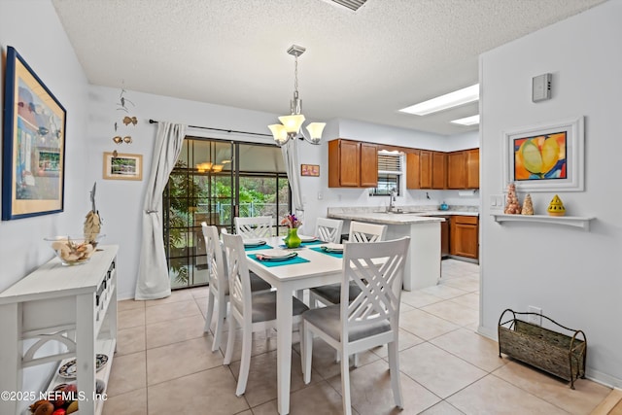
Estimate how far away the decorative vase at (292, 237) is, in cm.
260.5
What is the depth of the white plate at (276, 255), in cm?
216.0
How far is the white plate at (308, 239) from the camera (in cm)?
297.1
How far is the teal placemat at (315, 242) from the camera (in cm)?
287.7
